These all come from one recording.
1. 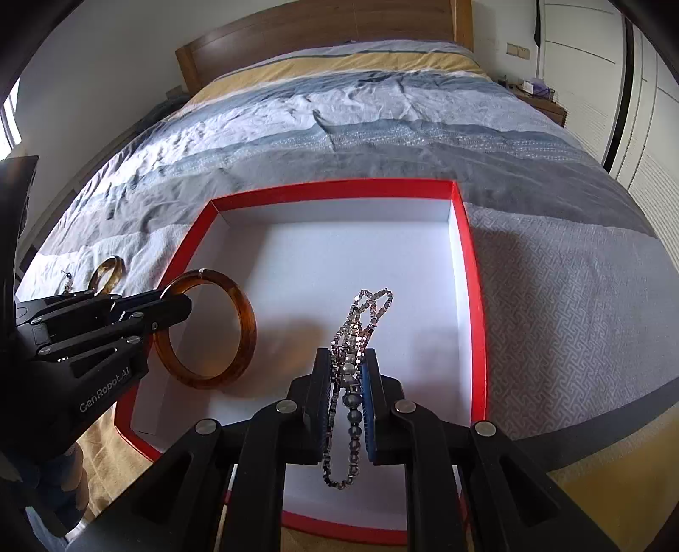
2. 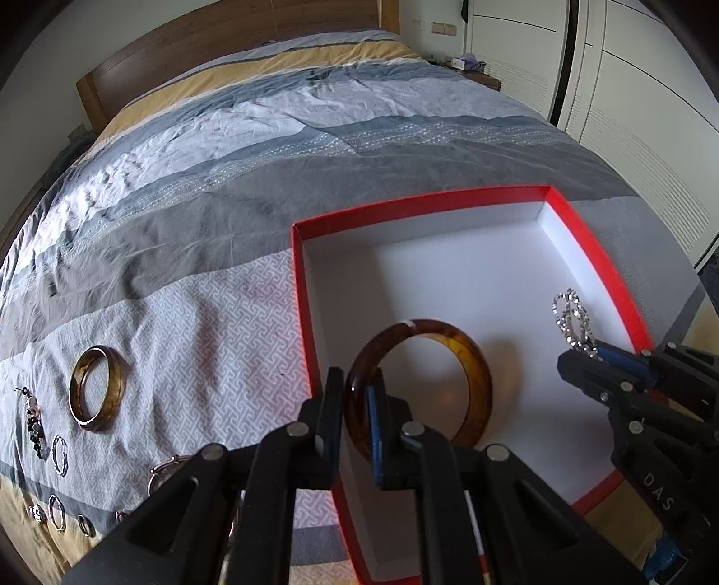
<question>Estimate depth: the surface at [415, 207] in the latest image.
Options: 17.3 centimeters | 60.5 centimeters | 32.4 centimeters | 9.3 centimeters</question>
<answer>17.3 centimeters</answer>
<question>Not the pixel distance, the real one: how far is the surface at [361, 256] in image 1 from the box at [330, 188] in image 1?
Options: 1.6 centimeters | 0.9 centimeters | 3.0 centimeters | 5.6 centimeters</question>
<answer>5.6 centimeters</answer>
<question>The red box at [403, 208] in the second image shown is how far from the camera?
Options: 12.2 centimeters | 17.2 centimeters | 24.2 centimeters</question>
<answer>17.2 centimeters</answer>
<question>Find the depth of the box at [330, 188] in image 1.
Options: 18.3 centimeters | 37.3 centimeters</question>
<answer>18.3 centimeters</answer>
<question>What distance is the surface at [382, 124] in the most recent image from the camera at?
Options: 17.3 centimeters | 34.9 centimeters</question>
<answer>34.9 centimeters</answer>
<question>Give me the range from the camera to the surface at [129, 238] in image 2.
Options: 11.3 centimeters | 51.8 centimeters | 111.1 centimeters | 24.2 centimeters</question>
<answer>24.2 centimeters</answer>
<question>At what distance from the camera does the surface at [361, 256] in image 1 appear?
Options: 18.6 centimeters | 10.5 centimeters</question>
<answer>18.6 centimeters</answer>
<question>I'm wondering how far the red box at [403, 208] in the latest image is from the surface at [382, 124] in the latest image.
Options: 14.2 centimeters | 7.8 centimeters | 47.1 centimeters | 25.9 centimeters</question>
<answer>25.9 centimeters</answer>
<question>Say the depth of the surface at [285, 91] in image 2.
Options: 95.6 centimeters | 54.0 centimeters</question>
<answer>54.0 centimeters</answer>
